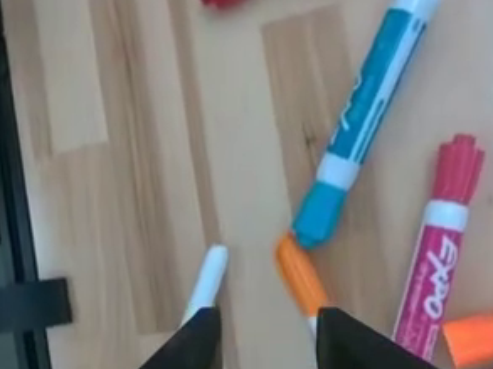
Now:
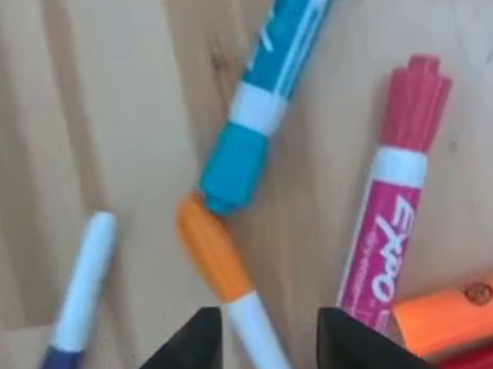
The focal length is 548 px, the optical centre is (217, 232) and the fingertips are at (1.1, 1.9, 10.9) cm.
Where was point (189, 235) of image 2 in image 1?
[283, 263]
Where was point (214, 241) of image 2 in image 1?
[301, 268]
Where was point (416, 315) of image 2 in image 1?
[459, 331]
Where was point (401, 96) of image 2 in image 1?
[446, 163]
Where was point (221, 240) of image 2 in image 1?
[306, 267]
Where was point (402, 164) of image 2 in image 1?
[448, 213]
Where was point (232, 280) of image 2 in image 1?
[314, 299]
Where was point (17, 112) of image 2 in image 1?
[161, 173]
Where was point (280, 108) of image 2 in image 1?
[354, 170]
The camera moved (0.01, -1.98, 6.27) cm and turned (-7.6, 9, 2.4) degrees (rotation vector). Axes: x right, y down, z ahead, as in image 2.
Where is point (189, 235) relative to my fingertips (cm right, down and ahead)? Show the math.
In image 1: (283, 263)
Lens distortion: small
Corrected for the turn = (283, 263) rotated by (7.6, -9, -2.4) degrees = (196, 189)
Parallax in y = 189 - 235 = -46 px
Pixels from centre = 189 - 232 = -43 px
Depth = (focal length * move down - pixels from centre * move ahead) / parallax = (548 * (-1.98) - (-43) * 6.27) / (-46) = (-1085.04 - (-269.61)) / (-46) = -815.43 / (-46) = 17.7 cm
Right of the camera = (x - centre x) * depth / focal length = (189 - 217) * 17.7 / 548 = -0.9 cm
Down from the camera = (y - centre y) * depth / focal length = (235 - 232) * 17.7 / 548 = 0.1 cm
From the fingertips = (right, down, depth) - fingertips = (-0.9, 0.1, 17.7) - (1.1, 1.9, 10.9) = (-2.0, -1.8, 6.8) cm
Would the fingertips close on that exact spot? no
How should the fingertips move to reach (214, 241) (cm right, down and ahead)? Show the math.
In image 1: (301, 268)
Lens distortion: small
Corrected for the turn = (301, 268) rotated by (7.6, -9, -2.4) degrees = (214, 193)
Parallax in y = 193 - 241 = -48 px
Pixels from centre = 193 - 232 = -39 px
Depth = (focal length * move down - pixels from centre * move ahead) / parallax = (548 * (-1.98) - (-39) * 6.27) / (-48) = (-1085.04 - (-244.53)) / (-48) = -840.51 / (-48) = 17.5 cm
Right of the camera = (x - centre x) * depth / focal length = (214 - 217) * 17.5 / 548 = -0.1 cm
Down from the camera = (y - centre y) * depth / focal length = (241 - 232) * 17.5 / 548 = 0.3 cm
From the fingertips = (right, down, depth) - fingertips = (-0.1, 0.3, 17.5) - (1.1, 1.9, 10.9) = (-1.2, -1.6, 6.6) cm
Would the fingertips close on that exact spot? no
